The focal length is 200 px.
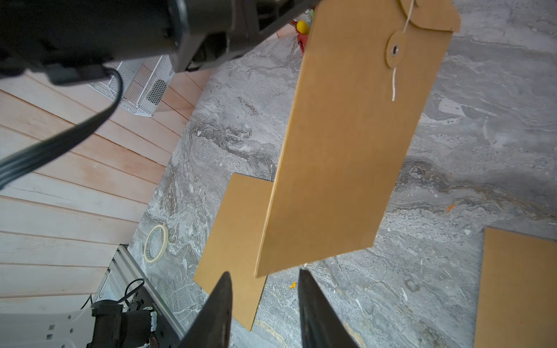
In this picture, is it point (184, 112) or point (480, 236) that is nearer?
point (480, 236)

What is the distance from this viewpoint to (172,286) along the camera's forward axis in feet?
1.475

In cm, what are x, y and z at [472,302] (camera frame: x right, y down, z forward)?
(21.7, 12.8, 20.6)

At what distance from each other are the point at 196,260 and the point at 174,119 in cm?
45.9

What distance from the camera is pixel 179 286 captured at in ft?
1.443

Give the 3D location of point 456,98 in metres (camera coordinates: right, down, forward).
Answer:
(0.273, -0.098, 0.280)

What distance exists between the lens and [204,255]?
1.407ft

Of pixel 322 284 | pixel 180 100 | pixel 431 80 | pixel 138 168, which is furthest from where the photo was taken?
pixel 180 100

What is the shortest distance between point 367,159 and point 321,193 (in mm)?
47

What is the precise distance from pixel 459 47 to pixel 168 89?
0.727 meters

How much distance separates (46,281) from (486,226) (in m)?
0.915

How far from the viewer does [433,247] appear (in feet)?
0.776

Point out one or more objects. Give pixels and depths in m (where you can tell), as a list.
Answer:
- white string (394, 84)
- file bag (347, 144): 0.132 m

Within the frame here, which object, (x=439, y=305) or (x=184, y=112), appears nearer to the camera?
(x=439, y=305)

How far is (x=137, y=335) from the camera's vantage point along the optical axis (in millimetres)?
377

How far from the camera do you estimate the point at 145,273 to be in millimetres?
525

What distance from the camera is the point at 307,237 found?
14.1 cm

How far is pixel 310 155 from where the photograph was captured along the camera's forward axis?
120 millimetres
